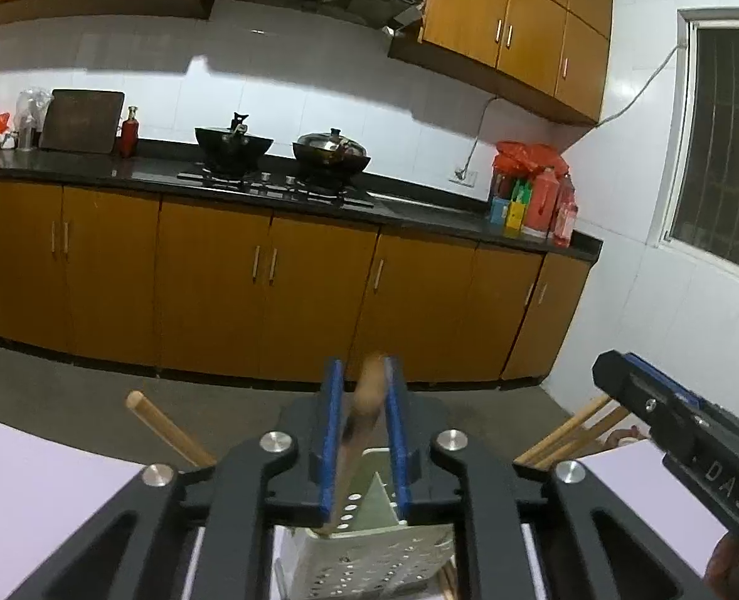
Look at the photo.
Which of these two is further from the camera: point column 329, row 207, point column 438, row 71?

point column 438, row 71

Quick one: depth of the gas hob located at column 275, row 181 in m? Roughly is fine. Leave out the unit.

1.4

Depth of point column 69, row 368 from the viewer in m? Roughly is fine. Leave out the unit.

1.2

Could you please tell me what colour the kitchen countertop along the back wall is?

The kitchen countertop is black.

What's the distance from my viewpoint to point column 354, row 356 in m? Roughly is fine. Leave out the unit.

1.6

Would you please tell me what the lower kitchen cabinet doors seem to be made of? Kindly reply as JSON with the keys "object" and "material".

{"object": "lower kitchen cabinet doors", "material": "wood"}

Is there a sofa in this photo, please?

No, there isn't one.

